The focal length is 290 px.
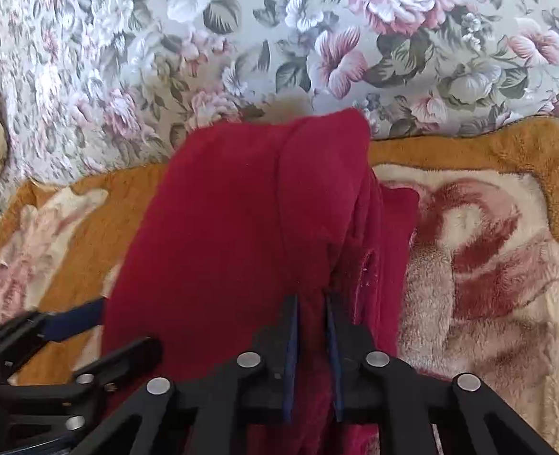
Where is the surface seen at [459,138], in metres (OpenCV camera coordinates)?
(0.177, -0.089, 0.242)

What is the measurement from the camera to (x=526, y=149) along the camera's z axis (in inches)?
7.32

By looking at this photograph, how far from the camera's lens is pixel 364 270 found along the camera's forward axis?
0.447 ft

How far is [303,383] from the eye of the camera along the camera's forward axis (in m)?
0.10

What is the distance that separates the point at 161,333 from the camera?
157mm

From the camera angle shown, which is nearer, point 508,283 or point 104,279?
point 508,283

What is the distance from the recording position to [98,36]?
311 millimetres

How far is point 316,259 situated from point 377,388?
0.07 meters

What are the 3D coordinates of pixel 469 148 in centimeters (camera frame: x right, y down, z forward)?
(18.0, -7.7, 23.1)

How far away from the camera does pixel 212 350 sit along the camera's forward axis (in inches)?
5.50

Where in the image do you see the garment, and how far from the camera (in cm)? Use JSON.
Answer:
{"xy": [242, 239], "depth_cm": 16.2}

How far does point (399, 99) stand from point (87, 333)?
382 millimetres

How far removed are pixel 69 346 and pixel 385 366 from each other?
1.000 feet

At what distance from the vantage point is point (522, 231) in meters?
0.15

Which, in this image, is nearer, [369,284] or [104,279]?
[369,284]

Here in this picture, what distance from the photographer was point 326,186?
0.504 feet

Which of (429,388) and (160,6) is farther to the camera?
(160,6)

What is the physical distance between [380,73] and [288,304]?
0.23 metres
